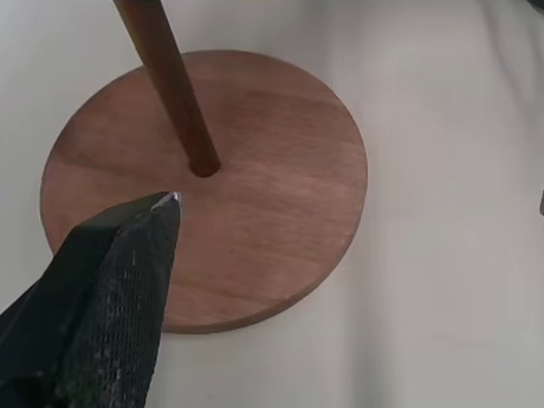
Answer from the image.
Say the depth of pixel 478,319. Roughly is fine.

212 mm.

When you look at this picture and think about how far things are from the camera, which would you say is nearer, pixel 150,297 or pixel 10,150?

Pixel 150,297.

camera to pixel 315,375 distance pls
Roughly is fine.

208 mm.

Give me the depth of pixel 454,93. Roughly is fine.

267 mm.

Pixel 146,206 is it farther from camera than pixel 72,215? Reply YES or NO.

NO.

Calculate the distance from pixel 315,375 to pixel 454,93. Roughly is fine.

153 mm.

